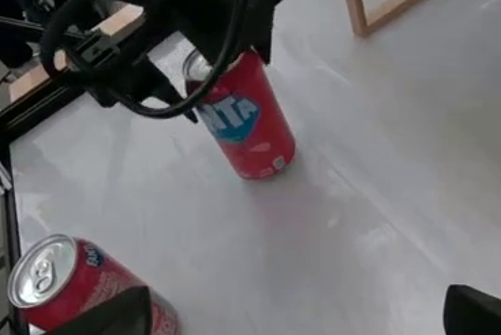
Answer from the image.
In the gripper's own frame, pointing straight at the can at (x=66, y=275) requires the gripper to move down.
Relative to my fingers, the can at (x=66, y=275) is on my left.
